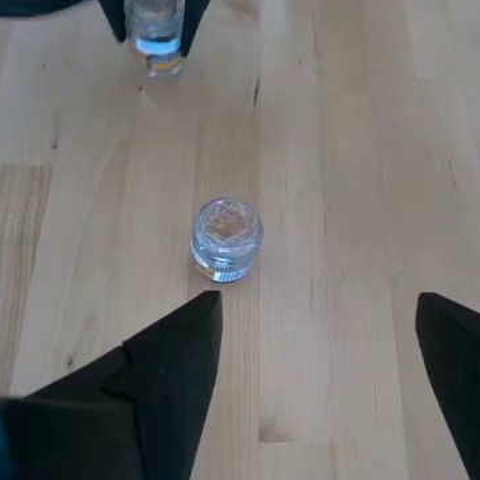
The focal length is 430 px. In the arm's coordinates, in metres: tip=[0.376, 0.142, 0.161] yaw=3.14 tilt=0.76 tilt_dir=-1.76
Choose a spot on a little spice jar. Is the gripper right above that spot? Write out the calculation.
Little spice jar: pixel (227, 224)
Where the gripper would land: (249, 372)
Error right in the image ≈ -0.021 m
Error up in the image ≈ 0.074 m
Image right, in the arm's axes = (cos(yaw), sin(yaw)) = (cos(3.14), sin(3.14)) = (-1.000, 0.002)
Image up, in the arm's axes = (-sin(yaw), cos(yaw)) = (-0.002, -1.000)
Move = error right × image right + error up × image up = -0.021 × (-1.000, 0.002) + 0.074 × (-0.002, -1.000) = (0.021, -0.074) m
Target = tip + move = (0.376, 0.142) + (0.021, -0.074) = (0.397, 0.068) m
Distance to move = √(0.021² + (-0.074)²) = 0.077 m
Lined up (within 0.02 m)? 0.077 ≥ 0.02, so no
